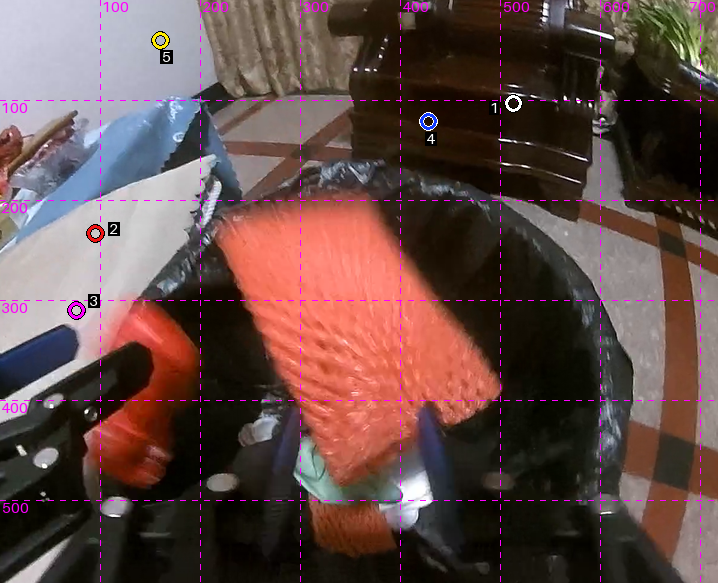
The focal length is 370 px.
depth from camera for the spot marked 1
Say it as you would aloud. Eight hundred fifty-nine millimetres
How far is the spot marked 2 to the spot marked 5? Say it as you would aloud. Two thousand one hundred ninety-one millimetres
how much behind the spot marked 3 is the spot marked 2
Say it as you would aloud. Ninety-five millimetres
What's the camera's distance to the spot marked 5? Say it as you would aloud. One thousand six hundred ninety millimetres
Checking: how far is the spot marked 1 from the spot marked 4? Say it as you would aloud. Two hundred seventy-nine millimetres
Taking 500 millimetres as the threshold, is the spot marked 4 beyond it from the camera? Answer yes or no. Yes
